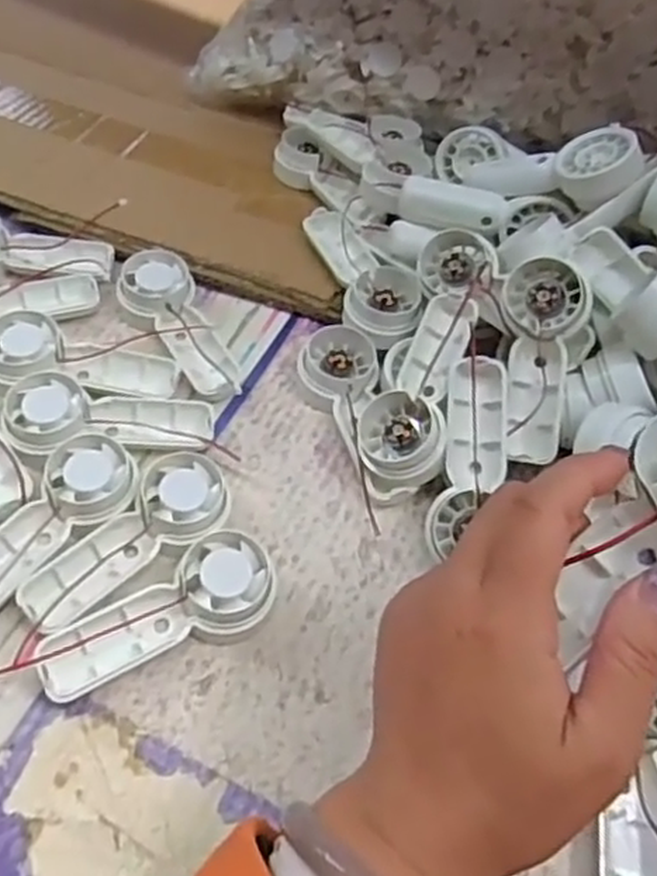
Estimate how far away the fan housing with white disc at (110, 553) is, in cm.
39.1
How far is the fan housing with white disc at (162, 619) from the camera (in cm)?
37.2
